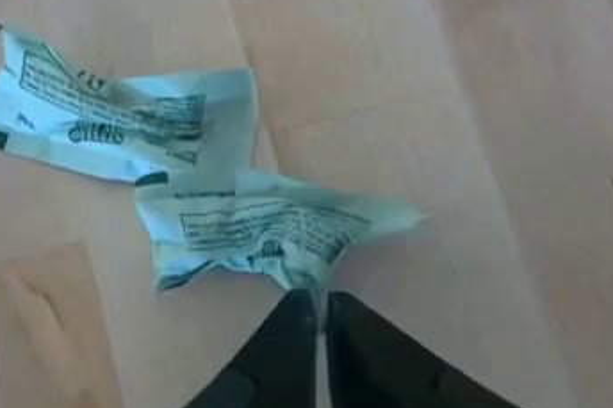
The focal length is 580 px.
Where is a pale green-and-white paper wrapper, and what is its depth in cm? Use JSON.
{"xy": [241, 220], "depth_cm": 11.5}
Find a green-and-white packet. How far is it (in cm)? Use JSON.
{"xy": [123, 129], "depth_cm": 11.9}
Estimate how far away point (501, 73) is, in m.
0.133
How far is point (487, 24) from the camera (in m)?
0.136
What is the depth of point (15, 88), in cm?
12.0
